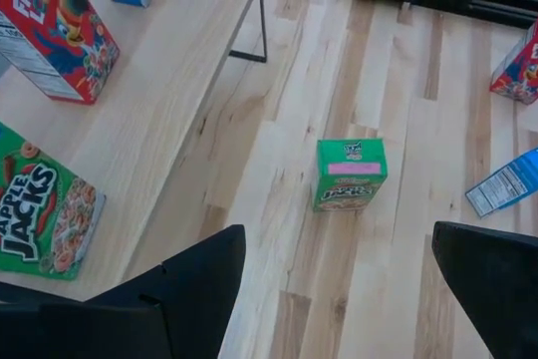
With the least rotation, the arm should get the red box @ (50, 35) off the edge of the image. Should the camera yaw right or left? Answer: right
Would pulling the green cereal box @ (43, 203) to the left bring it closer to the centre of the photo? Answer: no
